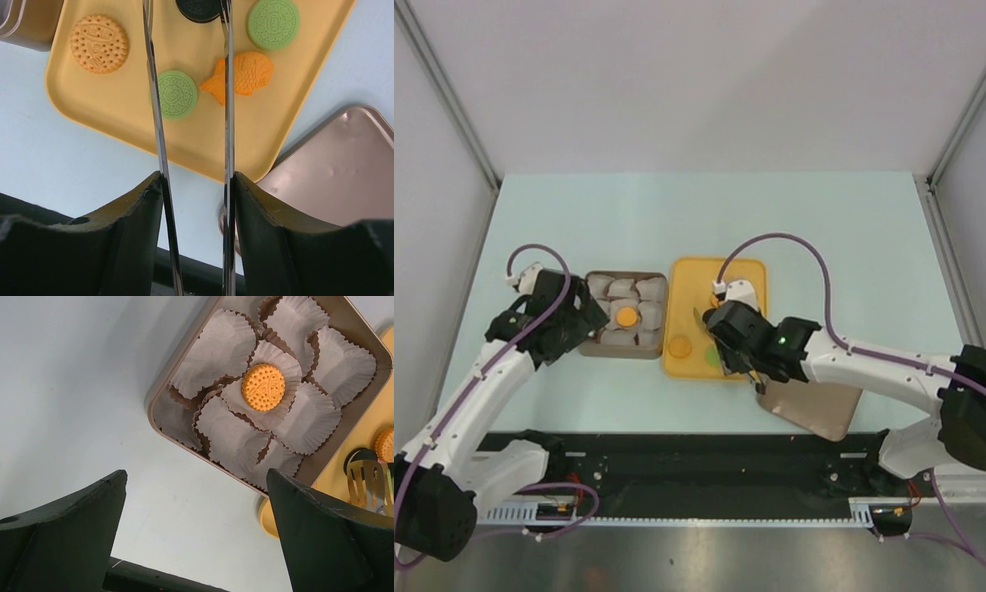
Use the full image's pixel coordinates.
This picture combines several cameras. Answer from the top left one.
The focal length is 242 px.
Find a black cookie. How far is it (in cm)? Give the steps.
Pixel: (200, 9)
Opposite edges: (179, 11), (222, 11)
Apparent span = 222 - 179 = 43 px
Physical span ≈ 3.5 cm
Depth = focal length * physical span / apparent span = 242 * 3.5 / 43 = 19.7 cm
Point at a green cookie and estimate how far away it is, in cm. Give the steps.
Pixel: (272, 23)
Opposite edges: (247, 25), (299, 25)
Apparent span = 299 - 247 = 52 px
Physical span ≈ 4.3 cm
Depth = focal length * physical span / apparent span = 242 * 4.3 / 52 = 20.0 cm
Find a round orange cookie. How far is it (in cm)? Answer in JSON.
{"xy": [99, 43], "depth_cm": 20.4}
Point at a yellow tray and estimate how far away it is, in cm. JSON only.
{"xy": [111, 104], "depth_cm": 22.6}
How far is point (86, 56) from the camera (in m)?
0.207
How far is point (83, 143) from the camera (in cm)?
23.8
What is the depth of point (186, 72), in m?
0.218
